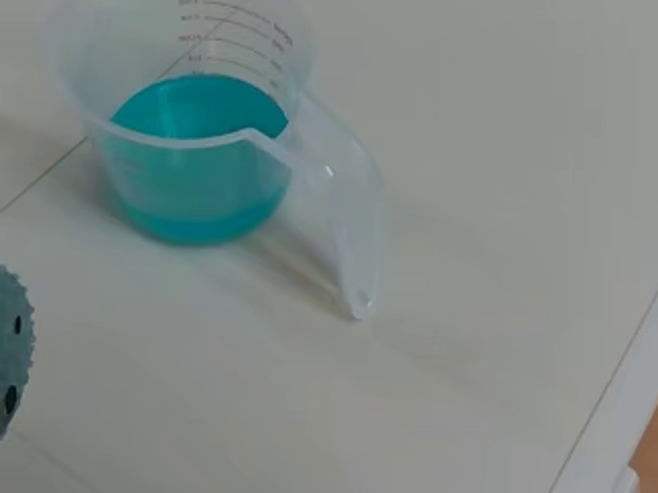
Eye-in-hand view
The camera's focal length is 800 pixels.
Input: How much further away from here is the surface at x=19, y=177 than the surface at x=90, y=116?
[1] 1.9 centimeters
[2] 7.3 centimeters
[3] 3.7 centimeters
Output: 2
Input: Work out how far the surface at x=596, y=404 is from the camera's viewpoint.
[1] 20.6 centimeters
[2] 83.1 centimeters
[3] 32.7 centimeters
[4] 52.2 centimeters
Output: 3
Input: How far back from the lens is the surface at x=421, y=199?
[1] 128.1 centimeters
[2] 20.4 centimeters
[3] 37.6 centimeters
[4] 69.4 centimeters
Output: 3
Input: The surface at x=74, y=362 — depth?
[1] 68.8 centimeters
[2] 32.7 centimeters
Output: 2
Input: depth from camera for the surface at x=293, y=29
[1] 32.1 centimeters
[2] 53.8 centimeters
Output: 1
